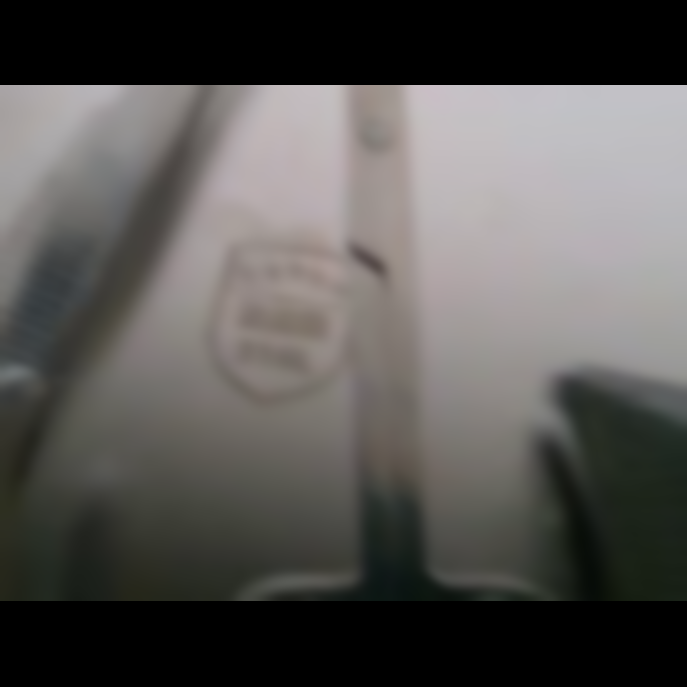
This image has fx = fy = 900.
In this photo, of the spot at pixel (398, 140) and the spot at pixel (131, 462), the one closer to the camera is the spot at pixel (131, 462).
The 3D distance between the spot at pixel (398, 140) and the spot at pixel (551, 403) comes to 0.046 m.
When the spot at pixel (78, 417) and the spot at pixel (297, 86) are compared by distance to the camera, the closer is the spot at pixel (78, 417).
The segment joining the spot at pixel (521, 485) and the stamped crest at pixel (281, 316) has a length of 0.037 m.
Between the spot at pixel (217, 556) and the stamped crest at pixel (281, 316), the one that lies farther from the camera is the stamped crest at pixel (281, 316).
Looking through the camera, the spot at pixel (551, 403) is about 0.111 m away.
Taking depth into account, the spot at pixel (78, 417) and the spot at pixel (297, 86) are 0.063 m apart.
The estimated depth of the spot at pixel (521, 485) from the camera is 0.106 m.
